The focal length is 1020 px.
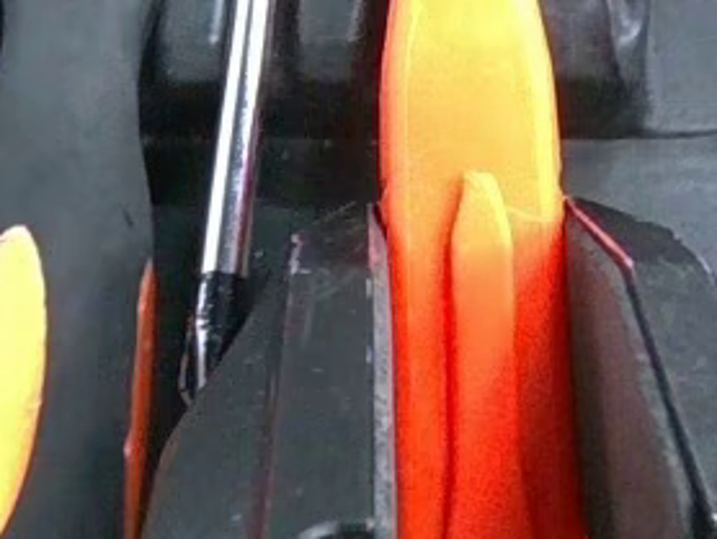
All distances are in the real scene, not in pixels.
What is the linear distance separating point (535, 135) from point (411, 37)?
0.048 ft

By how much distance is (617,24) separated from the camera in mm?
105

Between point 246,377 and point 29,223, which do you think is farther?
point 29,223

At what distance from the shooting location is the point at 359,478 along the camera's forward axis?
0.063 metres

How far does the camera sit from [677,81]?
4.73 inches

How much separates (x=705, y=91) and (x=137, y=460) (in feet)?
0.252

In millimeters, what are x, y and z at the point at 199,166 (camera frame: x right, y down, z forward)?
(-18, -12, 112)

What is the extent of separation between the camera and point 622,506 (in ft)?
0.241

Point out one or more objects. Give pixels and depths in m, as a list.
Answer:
- slim orange screwdriver (468, 336): 0.086 m
- orange-and-black handle (24, 413): 0.092 m

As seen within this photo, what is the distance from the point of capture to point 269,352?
7.6cm

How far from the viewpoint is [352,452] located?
64 mm

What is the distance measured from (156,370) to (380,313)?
0.116 ft

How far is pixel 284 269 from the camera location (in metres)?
0.085

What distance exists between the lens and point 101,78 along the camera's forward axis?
0.338 feet

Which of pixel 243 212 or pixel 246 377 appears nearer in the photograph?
pixel 246 377

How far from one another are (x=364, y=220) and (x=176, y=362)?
28mm

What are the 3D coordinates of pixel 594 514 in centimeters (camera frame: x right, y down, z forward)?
(1.9, 2.0, 8.3)

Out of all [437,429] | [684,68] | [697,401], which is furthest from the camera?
[684,68]
